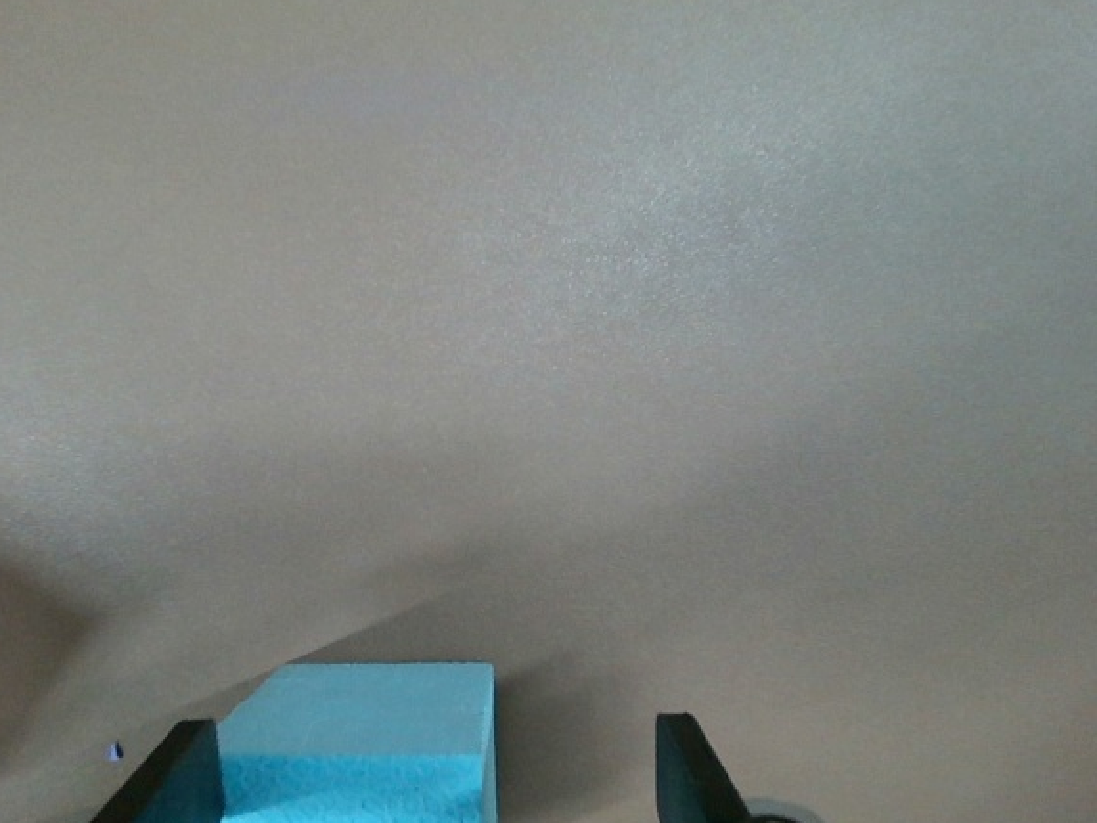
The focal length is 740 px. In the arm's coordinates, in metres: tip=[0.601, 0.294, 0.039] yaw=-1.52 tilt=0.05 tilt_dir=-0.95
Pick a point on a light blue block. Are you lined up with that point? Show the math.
Light blue block: at (360, 795)
Going straight down, the gripper lands at: (440, 722)
Offset right in the picture ≈ -0.016 m
Offset up in the picture ≈ -0.006 m
Picture right, in the arm's axes = (cos(yaw), sin(yaw)) = (cos(-1.52), sin(-1.52)) = (0.051, -0.999)
Picture up, in the arm's axes = (-sin(yaw), cos(yaw)) = (0.999, 0.051)
Move = offset right * picture right + offset up * picture up = -0.016 * (0.051, -0.999) + (-0.006) * (0.999, 0.051) = (-0.007, 0.016) m
Target = tip + move = (0.601, 0.294) + (-0.007, 0.016) = (0.594, 0.310) m
Distance to move = sqrt((-0.007)^2 + 0.016^2) = 0.017 m
Lined up (within 0.02 m)? 0.017 < 0.02, so yes
